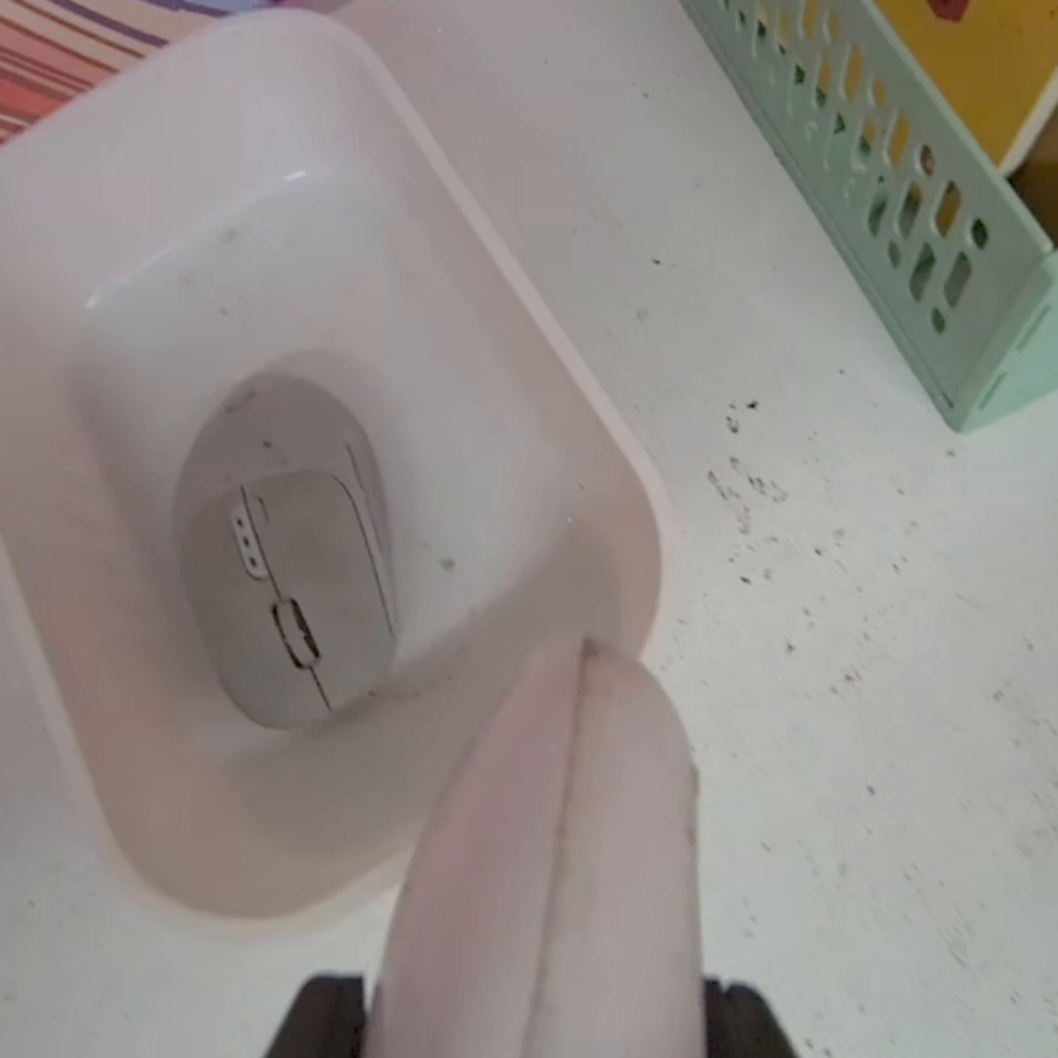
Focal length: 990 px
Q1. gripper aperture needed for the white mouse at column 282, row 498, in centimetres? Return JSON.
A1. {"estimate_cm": 6.1}

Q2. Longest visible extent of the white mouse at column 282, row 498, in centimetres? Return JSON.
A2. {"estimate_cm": 10.4}

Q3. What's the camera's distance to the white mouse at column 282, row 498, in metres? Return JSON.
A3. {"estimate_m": 0.287}

